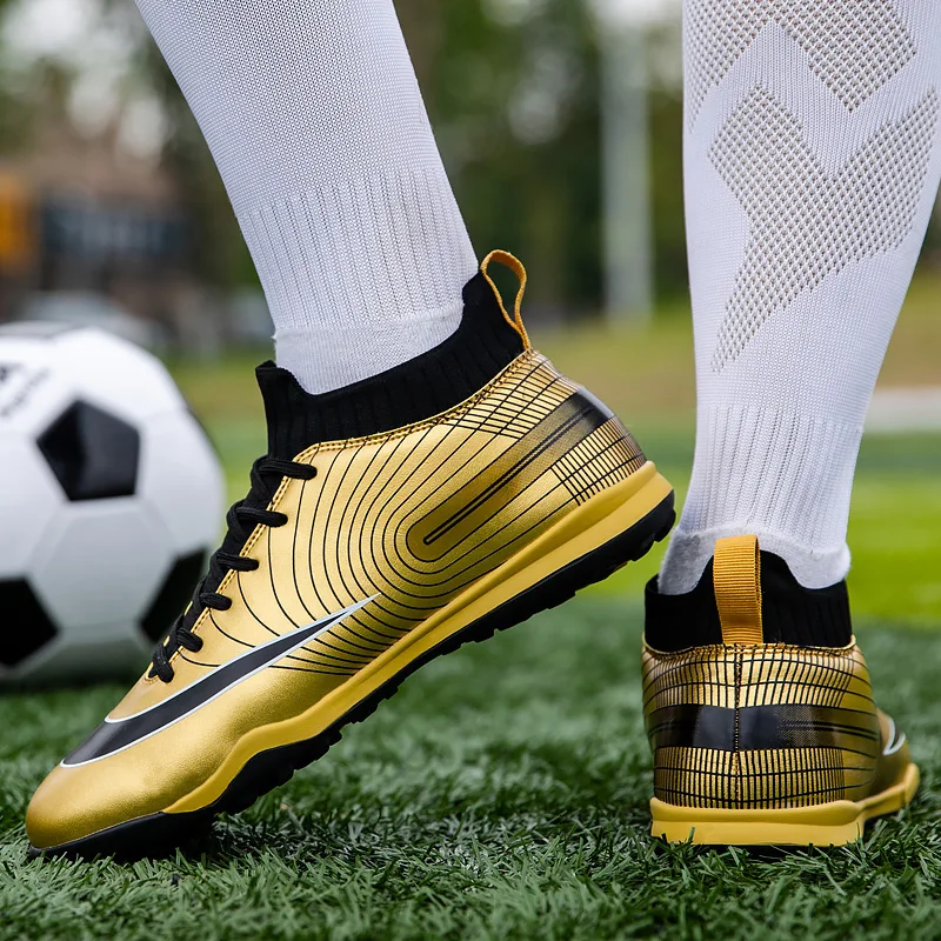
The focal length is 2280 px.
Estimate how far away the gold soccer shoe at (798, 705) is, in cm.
85.2
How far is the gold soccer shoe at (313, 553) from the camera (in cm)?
85.9
